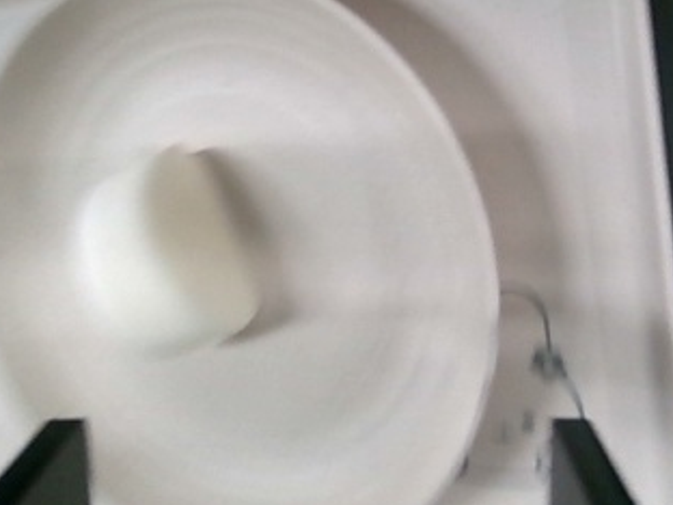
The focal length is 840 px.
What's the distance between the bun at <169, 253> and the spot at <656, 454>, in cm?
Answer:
About 15.8 cm.
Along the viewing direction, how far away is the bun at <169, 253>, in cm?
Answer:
26.2 cm, roughly.
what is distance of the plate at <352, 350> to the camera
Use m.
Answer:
The camera is 0.283 m from the plate at <352, 350>.
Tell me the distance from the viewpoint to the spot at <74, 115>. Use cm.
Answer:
I'd estimate 30.0 cm.
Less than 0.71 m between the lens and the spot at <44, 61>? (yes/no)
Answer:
Yes
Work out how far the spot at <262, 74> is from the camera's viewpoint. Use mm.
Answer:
The camera is 270 mm from the spot at <262, 74>.
